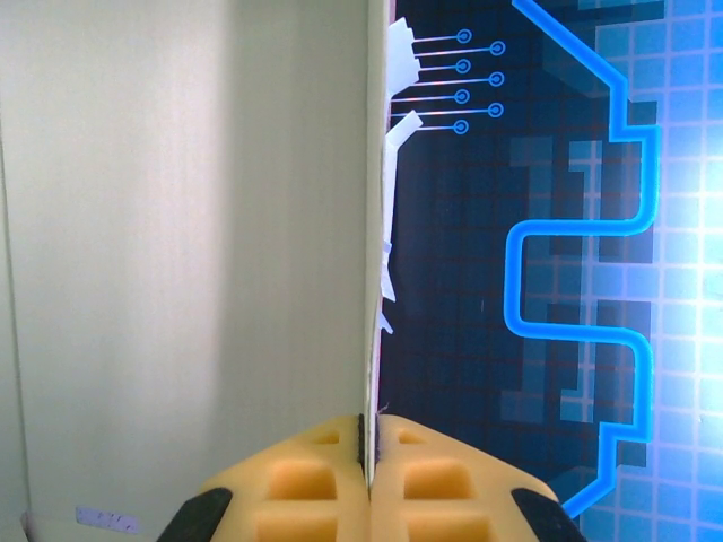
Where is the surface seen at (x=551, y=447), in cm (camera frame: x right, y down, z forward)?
(21.0, 19.2, 48.8)

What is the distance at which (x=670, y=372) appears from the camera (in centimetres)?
46.0

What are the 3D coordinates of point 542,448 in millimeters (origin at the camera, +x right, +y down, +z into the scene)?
(201, 194, 491)

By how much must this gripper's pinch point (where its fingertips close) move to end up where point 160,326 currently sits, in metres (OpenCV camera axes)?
(-0.056, -0.021, 0.026)

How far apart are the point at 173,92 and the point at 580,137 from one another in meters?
0.486

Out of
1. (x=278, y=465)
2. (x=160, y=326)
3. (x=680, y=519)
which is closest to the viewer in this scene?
(x=278, y=465)

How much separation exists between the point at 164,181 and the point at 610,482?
1.770 feet

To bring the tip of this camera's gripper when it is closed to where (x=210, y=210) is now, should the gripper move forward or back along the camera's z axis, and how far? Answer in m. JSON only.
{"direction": "forward", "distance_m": 0.021}

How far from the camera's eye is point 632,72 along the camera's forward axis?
1.562ft

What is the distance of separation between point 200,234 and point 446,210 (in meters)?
0.438

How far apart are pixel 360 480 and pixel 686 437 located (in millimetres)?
532

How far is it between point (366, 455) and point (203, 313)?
65 millimetres

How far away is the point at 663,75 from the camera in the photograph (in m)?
0.469

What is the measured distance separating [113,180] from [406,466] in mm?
102

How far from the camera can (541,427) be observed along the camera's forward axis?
492 mm

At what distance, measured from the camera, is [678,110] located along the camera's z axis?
46.4 centimetres

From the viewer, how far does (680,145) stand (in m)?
0.462

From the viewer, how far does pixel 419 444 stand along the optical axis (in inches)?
3.03

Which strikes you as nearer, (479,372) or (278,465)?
(278,465)

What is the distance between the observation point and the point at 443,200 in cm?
52.6

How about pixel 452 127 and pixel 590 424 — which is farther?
pixel 452 127

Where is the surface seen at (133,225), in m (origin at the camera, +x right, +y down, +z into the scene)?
(-0.061, -0.013, 0.116)

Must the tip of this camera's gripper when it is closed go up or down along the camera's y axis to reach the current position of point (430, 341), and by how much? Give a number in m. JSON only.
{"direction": "down", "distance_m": 0.044}

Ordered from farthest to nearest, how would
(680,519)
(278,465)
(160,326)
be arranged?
(680,519) > (160,326) > (278,465)

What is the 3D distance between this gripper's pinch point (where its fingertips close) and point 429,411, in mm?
456

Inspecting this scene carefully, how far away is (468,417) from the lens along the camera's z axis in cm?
51.3
